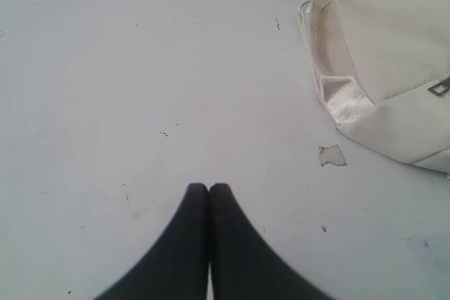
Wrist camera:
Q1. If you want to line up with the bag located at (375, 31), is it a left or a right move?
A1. Right

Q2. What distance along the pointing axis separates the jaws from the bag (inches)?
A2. 10.2 inches

